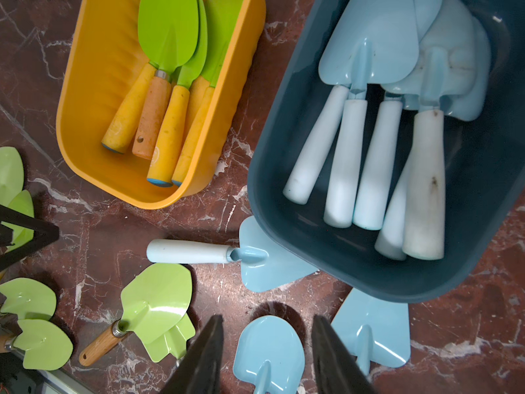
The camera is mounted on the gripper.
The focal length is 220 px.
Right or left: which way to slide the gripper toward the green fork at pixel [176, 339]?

left

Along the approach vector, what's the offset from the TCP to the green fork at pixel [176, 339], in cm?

10.5

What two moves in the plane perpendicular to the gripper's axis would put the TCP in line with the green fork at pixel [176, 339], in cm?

11.1 to the left and 17.6 down

